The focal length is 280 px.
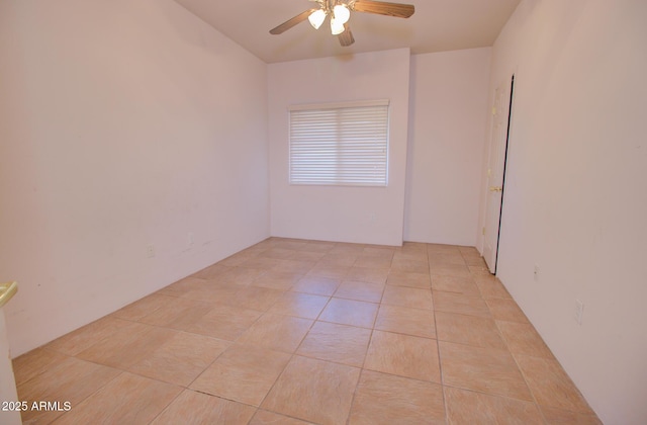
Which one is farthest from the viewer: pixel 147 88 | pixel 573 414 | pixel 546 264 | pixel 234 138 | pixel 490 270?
pixel 234 138

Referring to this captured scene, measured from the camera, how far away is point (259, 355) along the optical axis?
5.90 feet

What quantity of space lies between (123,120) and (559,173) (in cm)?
324

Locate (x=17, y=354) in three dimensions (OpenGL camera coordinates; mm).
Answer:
(-1895, -880, -1752)

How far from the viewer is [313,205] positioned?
4609 mm

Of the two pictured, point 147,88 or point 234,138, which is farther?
point 234,138

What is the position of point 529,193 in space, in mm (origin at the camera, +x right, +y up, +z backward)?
(1667, 152, -2291)

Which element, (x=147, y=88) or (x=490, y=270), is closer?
(x=147, y=88)

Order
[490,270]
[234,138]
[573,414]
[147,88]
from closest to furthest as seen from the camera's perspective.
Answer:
[573,414]
[147,88]
[490,270]
[234,138]

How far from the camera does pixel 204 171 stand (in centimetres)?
327

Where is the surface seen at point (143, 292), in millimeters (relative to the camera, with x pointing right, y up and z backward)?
(-1640, -730, -2570)

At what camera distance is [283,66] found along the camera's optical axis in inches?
175

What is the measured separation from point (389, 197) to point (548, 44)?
8.15 ft

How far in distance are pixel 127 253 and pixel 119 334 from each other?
27.1 inches

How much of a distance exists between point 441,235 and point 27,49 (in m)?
4.68

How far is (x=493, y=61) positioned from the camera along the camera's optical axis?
368cm

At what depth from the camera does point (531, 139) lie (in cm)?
229

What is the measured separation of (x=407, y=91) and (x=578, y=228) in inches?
117

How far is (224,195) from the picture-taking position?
364 cm

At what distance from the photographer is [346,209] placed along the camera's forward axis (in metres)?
4.46

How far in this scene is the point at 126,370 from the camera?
65.3 inches

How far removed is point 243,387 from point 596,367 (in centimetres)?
180

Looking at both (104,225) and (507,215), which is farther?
(507,215)
